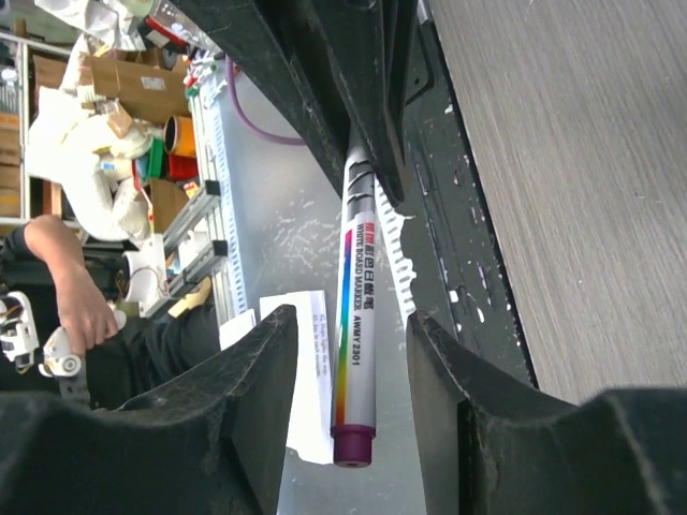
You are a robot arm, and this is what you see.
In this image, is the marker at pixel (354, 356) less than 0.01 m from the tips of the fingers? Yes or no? no
